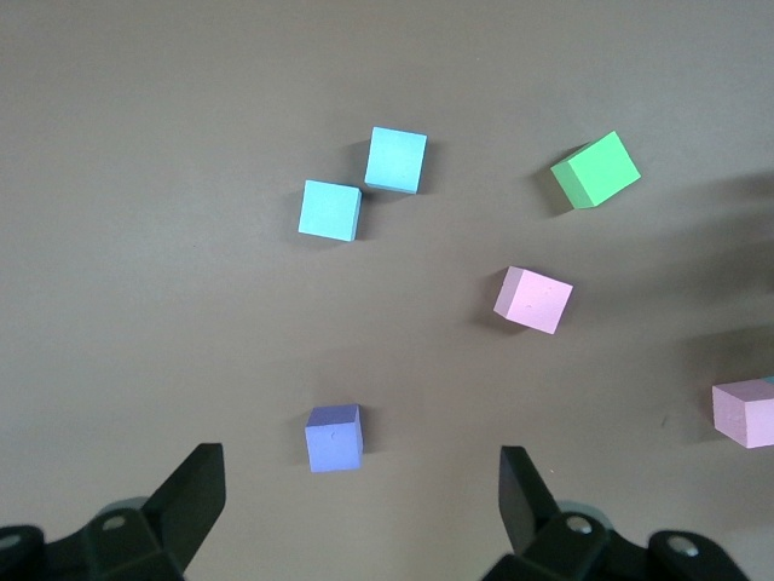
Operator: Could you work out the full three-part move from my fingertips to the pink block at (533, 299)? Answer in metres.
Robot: 0.172 to the right / 0.025 up / 0.372 forward
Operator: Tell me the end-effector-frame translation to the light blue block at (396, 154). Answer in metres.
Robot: 0.015 to the right / 0.186 up / 0.370 forward
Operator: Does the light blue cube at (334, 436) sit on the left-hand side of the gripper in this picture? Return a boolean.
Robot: true
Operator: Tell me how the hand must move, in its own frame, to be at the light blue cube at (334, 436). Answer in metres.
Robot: 0.058 to the left / 0.141 down / 0.386 forward
